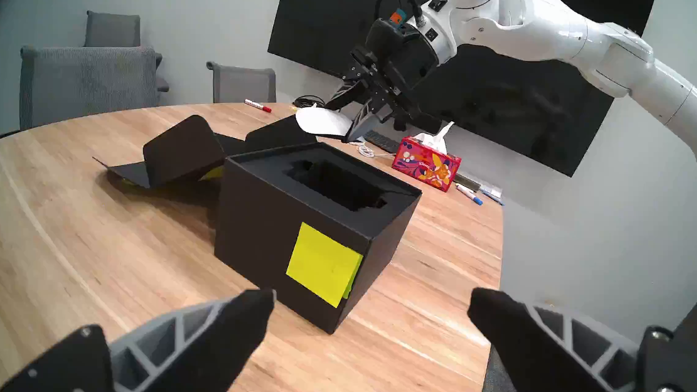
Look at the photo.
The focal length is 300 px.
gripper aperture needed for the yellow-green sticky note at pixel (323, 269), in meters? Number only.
0.083

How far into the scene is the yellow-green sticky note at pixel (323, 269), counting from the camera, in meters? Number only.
0.354

